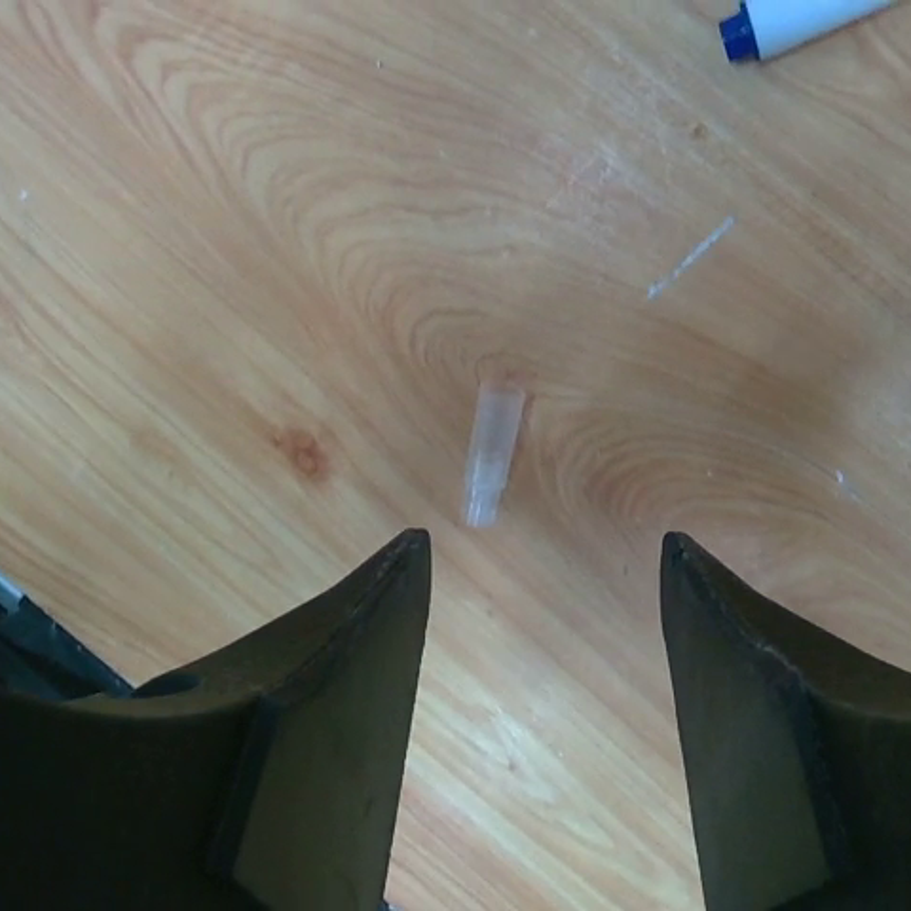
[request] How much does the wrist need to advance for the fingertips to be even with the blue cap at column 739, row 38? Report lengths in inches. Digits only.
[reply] 1.9
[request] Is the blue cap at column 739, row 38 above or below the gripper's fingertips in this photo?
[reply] above
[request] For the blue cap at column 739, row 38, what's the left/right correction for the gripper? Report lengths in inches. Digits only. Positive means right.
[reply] +1.5
